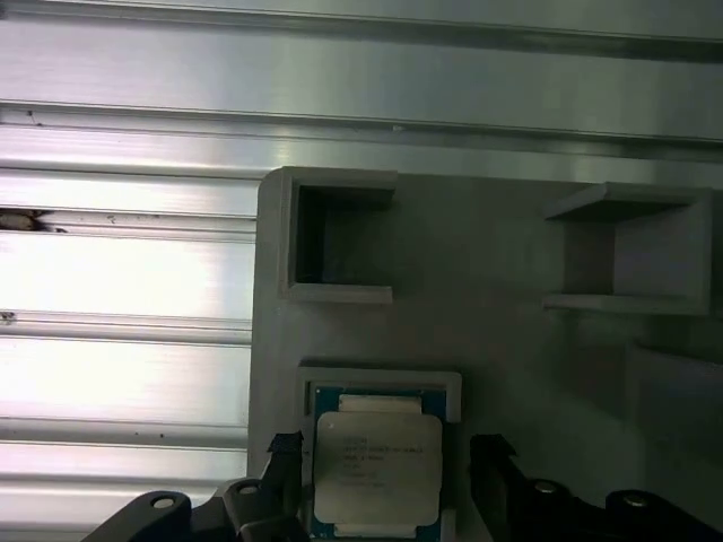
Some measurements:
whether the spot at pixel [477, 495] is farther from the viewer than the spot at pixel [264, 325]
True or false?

False

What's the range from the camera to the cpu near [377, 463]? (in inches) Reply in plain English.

It's about 5.9 in away.

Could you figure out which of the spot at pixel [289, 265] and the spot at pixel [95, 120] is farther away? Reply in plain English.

I think the spot at pixel [95, 120].

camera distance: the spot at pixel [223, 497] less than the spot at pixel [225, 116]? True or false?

True

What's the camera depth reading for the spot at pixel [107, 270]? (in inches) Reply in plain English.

It's 6.7 in away.

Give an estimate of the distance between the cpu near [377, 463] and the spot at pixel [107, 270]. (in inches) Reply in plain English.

Close to 4.8 in.

